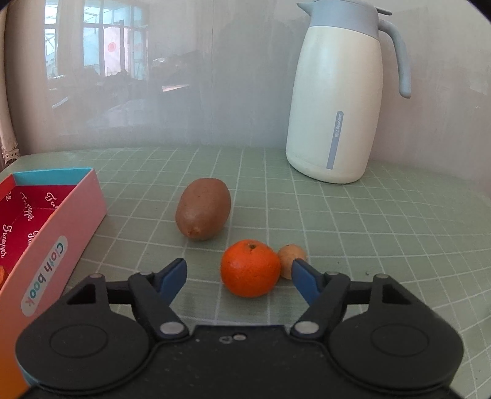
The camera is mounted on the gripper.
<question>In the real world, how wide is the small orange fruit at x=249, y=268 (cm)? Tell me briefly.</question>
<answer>The breadth of the small orange fruit at x=249, y=268 is about 3.9 centimetres.</answer>
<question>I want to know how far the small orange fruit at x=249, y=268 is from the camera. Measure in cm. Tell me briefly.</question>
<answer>The depth of the small orange fruit at x=249, y=268 is 13.8 centimetres.</answer>
